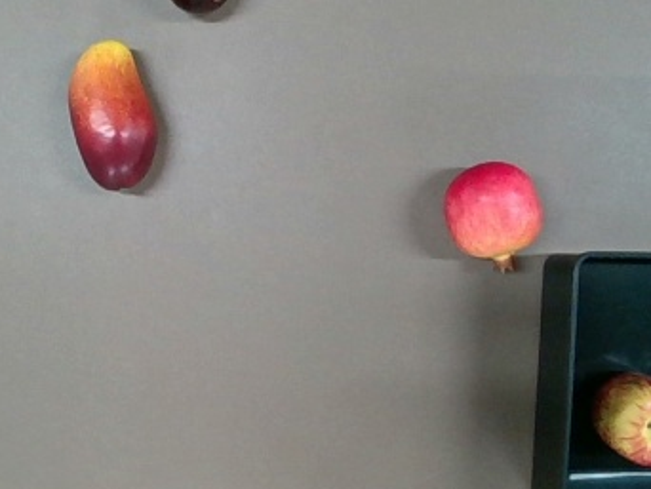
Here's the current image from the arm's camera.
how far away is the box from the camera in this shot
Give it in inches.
The depth of the box is 23.3 inches.
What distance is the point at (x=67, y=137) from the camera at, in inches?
The depth of the point at (x=67, y=137) is 25.1 inches.
